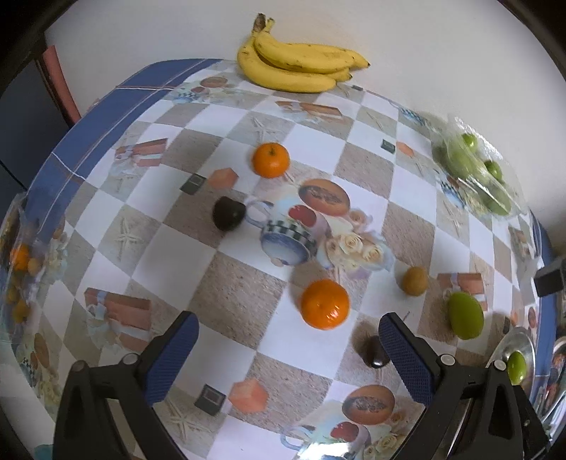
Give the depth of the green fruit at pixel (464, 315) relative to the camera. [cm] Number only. 14.9
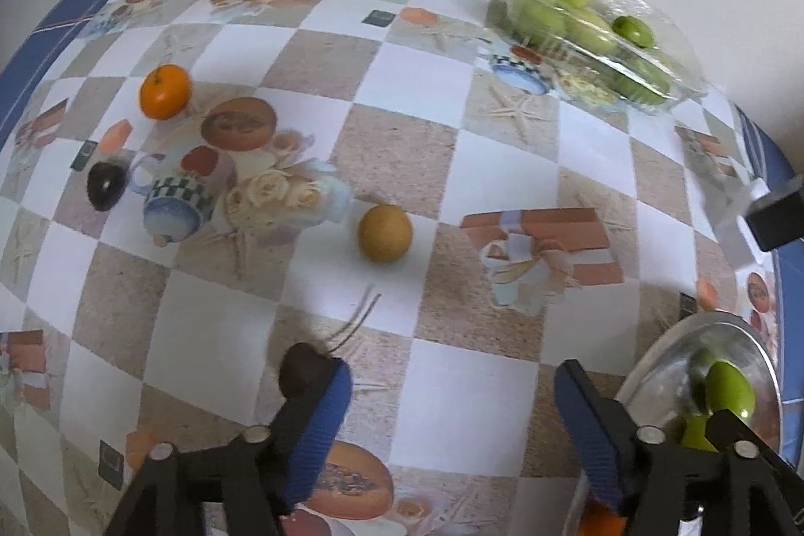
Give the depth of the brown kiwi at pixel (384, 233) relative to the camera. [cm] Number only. 15.5
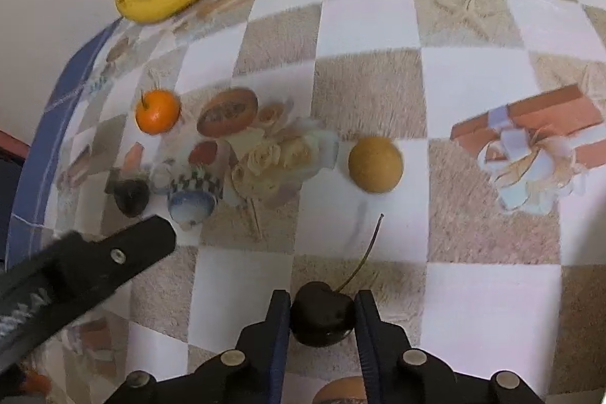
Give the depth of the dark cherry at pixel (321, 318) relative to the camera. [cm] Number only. 11.7
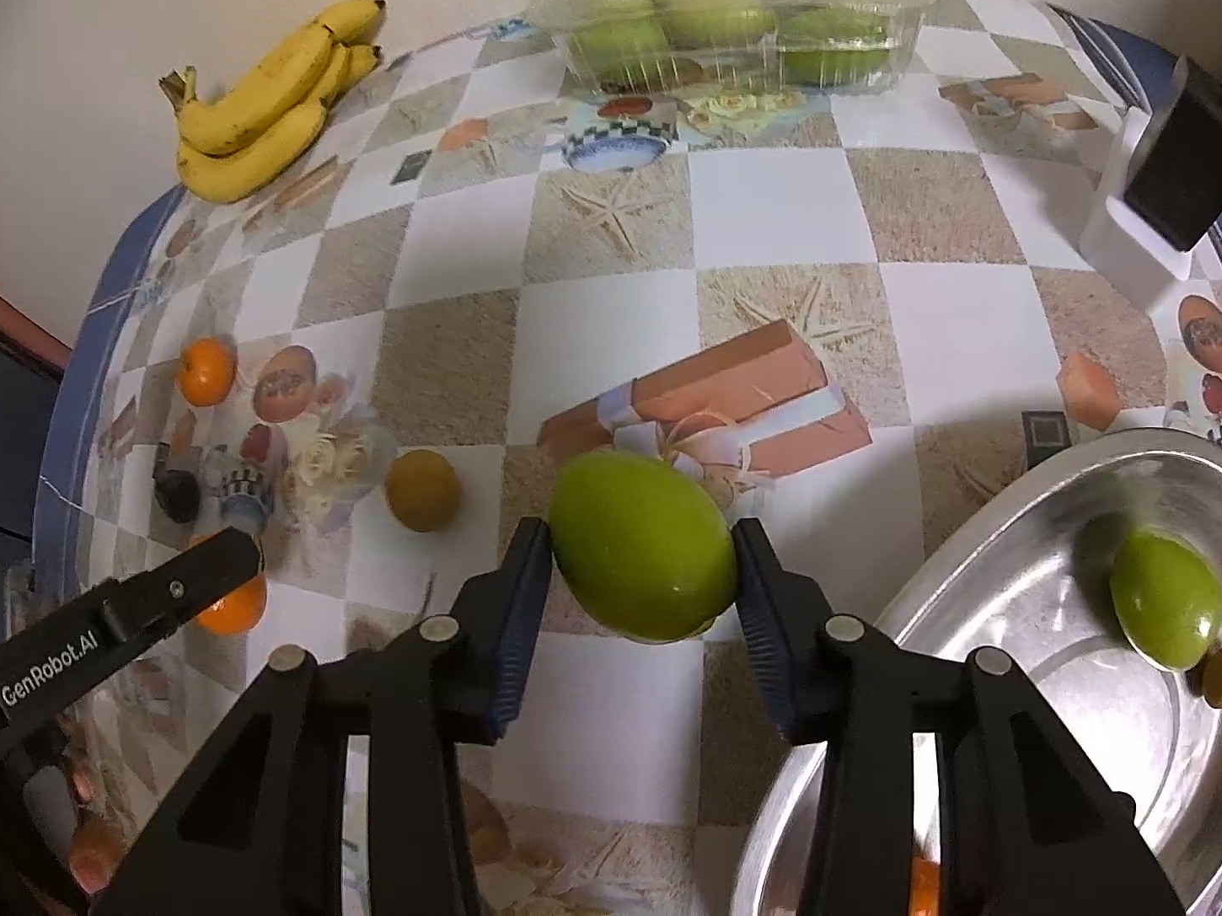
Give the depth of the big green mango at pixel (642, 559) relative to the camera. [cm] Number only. 10.2
